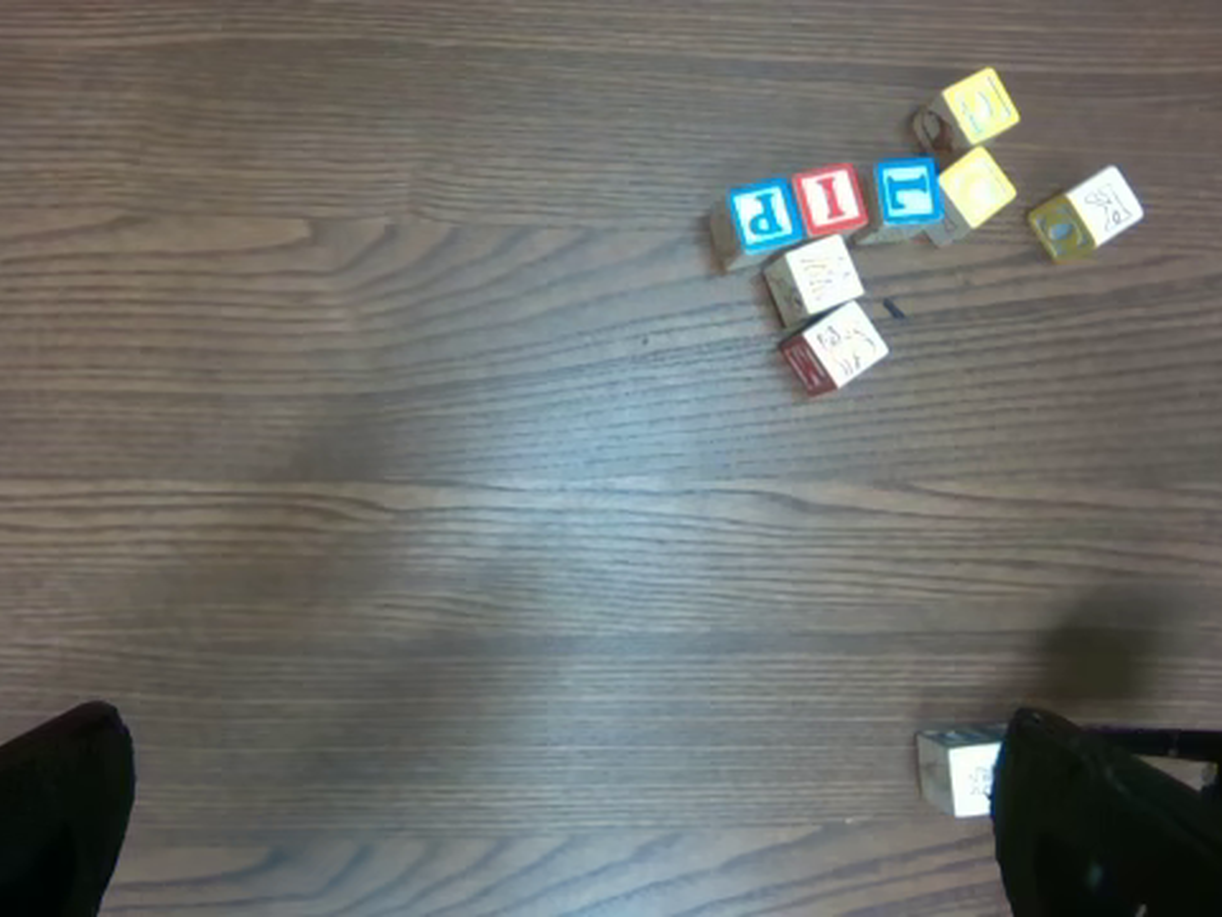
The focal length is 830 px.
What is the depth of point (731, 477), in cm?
39.8
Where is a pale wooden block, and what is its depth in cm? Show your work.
Location: (810, 276)
Opposite edges: (775, 298), (851, 261)
Span in pixels = sqrt((851 - 775)^2 + (298 - 261)^2) = 85 px
Real span ≈ 3.7 cm
Depth = focal length * real span / span in pixels = 830 * 3.7 / 85 = 36.1 cm
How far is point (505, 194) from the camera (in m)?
0.395
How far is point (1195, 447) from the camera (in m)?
0.423
